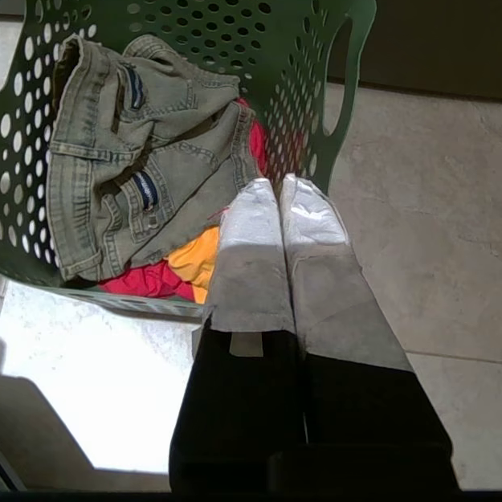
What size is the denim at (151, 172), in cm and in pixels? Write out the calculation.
Real size: about 28.7 cm
Edge pixels: (151, 35), (151, 263)
Apparent size = 263 - 35 = 228 px
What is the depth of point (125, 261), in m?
0.585
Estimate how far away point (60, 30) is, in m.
0.523
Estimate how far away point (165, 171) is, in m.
0.580
